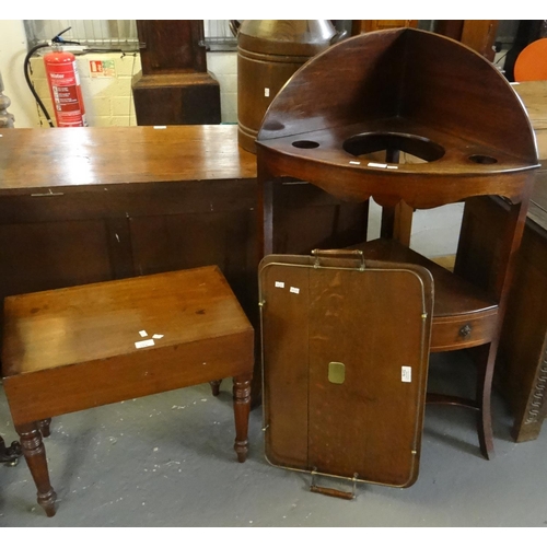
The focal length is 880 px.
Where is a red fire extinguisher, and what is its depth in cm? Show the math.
Position in the image: (65, 89)
Opposite edges: (56, 51), (73, 126)
Apparent size = sqrt((73 - 56)^2 + (126 - 51)^2) = 77 px
Real size: about 30.0 cm
Depth = focal length * real size / apparent size = 880 * 30.0 / 77 = 342.9 cm
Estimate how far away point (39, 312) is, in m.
2.103
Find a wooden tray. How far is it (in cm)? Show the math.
Position in the image: (345, 365)
Opposite edges: (334, 252), (353, 479)
Apparent size = sqrt((353 - 334)^2 + (479 - 252)^2) = 228 px
Real size: about 54.1 cm
Depth = focal length * real size / apparent size = 880 * 54.1 / 228 = 208.8 cm
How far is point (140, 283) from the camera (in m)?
2.209
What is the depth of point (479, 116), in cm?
203.5
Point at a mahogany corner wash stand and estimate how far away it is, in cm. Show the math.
Position in the image: (438, 166)
Opposite edges: (342, 42), (490, 455)
Apparent size = sqrt((490 - 342)^2 + (455 - 42)^2) = 439 px
Real size: about 103.5 cm
Depth = focal length * real size / apparent size = 880 * 103.5 / 439 = 207.5 cm
